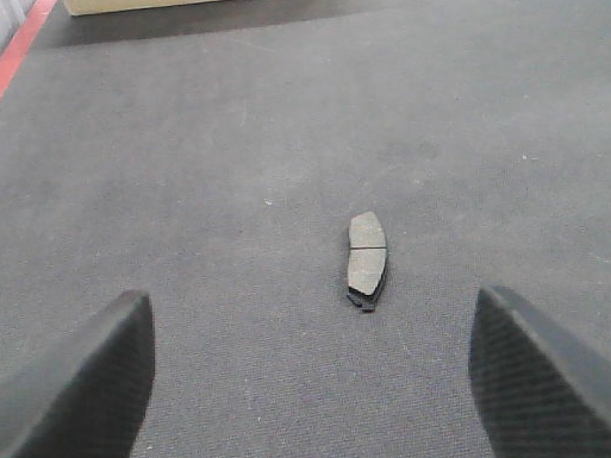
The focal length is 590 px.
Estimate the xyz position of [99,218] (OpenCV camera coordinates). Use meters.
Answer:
(-0.213, -0.012, 0.617)

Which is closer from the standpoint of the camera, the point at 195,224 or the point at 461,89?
the point at 195,224

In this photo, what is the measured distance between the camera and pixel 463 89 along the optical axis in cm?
72.4

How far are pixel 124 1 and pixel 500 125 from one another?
0.676m

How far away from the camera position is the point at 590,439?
7.8cm

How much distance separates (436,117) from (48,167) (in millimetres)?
459

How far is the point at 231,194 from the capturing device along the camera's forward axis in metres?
0.625

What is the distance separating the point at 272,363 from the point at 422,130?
1.105 ft

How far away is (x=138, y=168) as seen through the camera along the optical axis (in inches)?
26.55

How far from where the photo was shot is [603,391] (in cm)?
8.2

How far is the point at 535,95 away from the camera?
699 mm

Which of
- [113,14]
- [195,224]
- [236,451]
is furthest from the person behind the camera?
[113,14]

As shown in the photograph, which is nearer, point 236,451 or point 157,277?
point 236,451

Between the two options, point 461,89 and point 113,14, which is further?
point 113,14

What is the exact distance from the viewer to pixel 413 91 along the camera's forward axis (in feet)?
2.405

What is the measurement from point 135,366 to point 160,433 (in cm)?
36.0

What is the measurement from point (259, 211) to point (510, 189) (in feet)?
0.832

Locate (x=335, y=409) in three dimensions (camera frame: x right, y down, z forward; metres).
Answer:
(0.022, 0.131, 0.440)

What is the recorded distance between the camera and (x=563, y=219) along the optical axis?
0.549 m

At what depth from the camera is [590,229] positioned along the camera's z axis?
1.761 feet

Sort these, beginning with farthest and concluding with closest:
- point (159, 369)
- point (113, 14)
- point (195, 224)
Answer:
point (113, 14) > point (195, 224) > point (159, 369)

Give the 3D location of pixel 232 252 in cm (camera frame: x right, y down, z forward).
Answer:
(-6.9, 2.2, 56.4)

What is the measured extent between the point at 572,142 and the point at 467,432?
36.0cm
